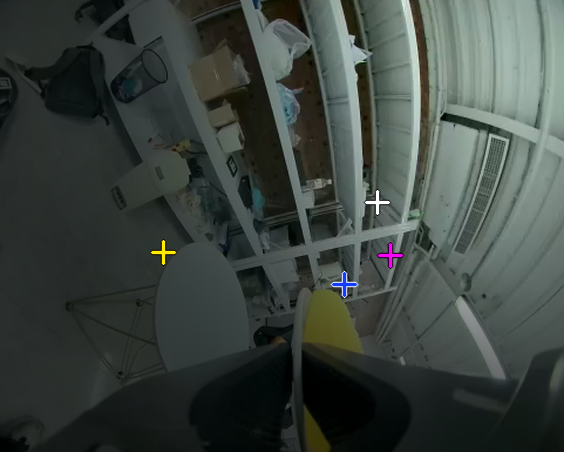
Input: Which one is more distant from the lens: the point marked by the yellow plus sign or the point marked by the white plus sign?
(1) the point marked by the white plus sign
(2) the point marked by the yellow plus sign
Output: (1)
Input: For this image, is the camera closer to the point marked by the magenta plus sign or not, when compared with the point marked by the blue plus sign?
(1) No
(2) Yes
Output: (2)
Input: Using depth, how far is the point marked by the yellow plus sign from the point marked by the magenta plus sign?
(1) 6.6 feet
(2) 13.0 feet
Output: (1)
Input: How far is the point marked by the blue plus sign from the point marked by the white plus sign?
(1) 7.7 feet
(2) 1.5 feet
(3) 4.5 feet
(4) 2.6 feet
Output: (3)
